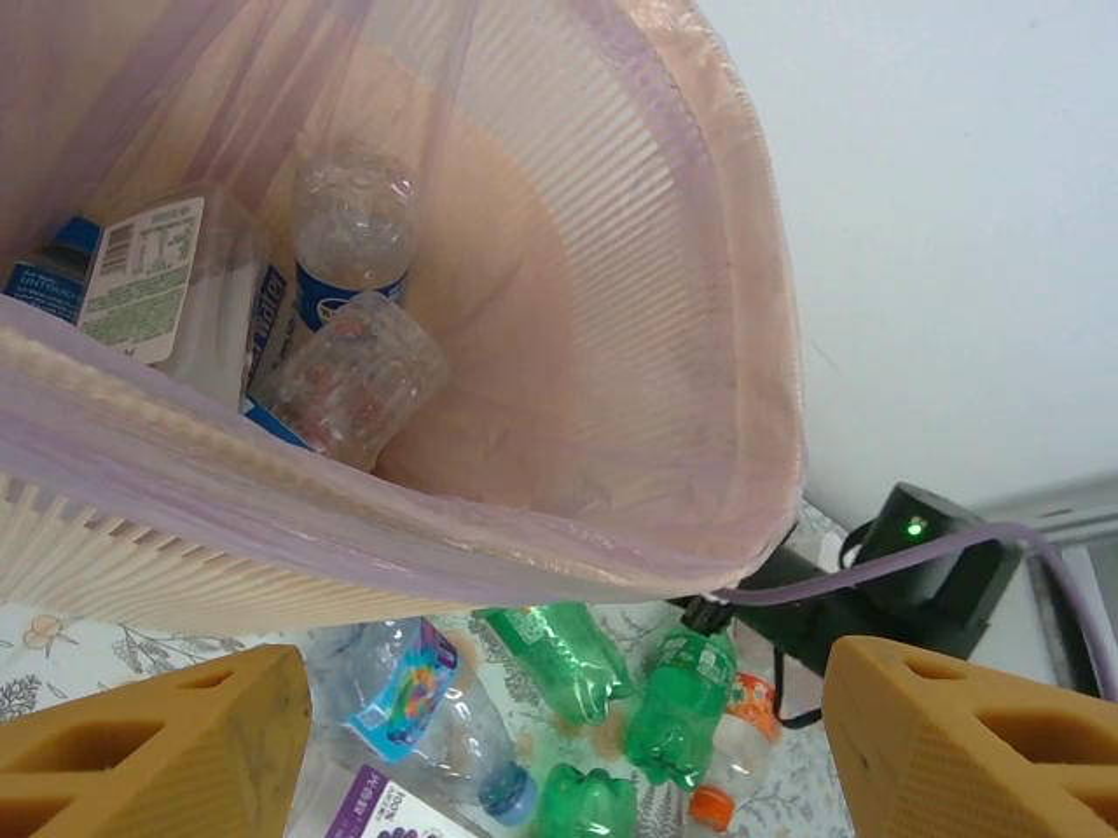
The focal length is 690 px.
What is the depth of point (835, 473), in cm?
87.4
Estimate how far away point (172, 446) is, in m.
0.090
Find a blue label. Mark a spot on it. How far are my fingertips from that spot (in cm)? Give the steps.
Where the fingertips would meet: at (565, 675), depth ≈ 9.3 cm
Blue label: at (393, 720), depth ≈ 35.1 cm
Forward = object depth − fingertip depth = 35.1 − 9.3 = 25.8 cm
Right of the fingertips ≈ -8.3 cm
Down from the fingertips ≈ 11.9 cm
Straight-line distance = √(forward² + right² + down²) = √(25.8² + (-8.3)² + 11.9²) = 29.6 cm
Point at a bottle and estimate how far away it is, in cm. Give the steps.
Position in the image: (556, 641)
Edge pixels: (530, 675), (595, 624)
Size in pixels = √((595 − 530)² + (675 − 624)²) = 83 px
Actual size ≈ 5.3 cm
Depth = focal length × actual size / size in pixels = 690 × 5.3 / 83 = 44.1 cm
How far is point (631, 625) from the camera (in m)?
0.561
